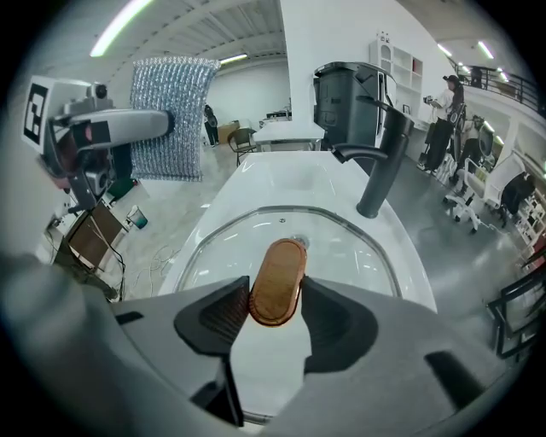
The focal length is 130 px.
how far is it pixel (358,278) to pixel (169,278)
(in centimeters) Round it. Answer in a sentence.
Pixel (358,278) and pixel (169,278) sit about 29 centimeters from each other.

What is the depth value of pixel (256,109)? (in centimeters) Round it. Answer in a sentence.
Seen from the camera, pixel (256,109) lies at a depth of 372 centimeters.

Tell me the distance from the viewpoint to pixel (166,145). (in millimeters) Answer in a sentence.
The estimated depth of pixel (166,145) from the camera is 96 millimeters.

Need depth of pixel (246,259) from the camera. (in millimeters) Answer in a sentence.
The camera is separated from pixel (246,259) by 191 millimeters.

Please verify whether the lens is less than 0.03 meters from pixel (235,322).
No

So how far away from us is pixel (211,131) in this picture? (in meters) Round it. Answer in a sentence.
Pixel (211,131) sits 3.76 meters from the camera.

